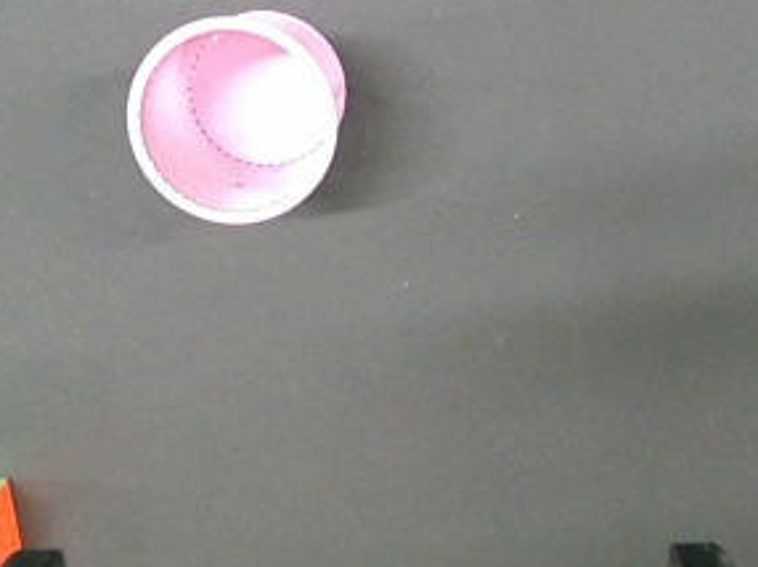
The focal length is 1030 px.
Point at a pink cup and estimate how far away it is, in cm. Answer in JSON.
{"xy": [237, 102], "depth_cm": 53.3}
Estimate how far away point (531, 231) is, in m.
0.557
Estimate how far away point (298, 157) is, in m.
0.538
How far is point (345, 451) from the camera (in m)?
0.591
